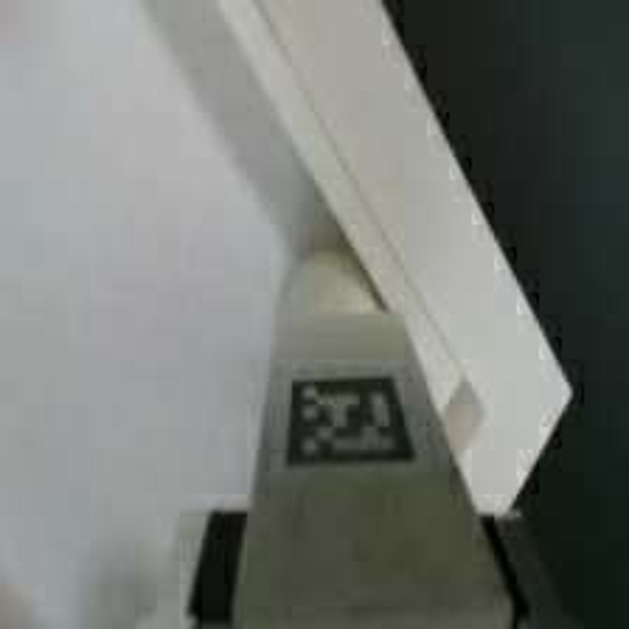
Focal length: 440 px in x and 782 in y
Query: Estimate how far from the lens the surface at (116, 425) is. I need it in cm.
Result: 14.4 centimeters
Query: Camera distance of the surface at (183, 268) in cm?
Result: 13.8 centimeters
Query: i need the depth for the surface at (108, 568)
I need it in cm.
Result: 15.2 centimeters
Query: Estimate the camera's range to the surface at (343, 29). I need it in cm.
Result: 10.7 centimeters
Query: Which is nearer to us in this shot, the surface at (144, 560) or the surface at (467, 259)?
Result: the surface at (467, 259)
